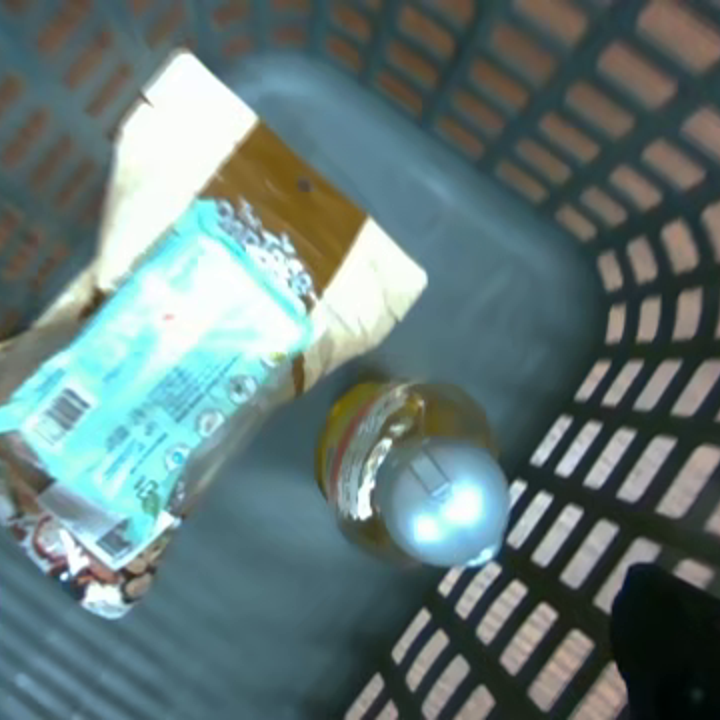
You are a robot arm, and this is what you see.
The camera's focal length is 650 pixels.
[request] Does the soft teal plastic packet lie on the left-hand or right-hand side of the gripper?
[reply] left
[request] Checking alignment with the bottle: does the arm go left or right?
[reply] right
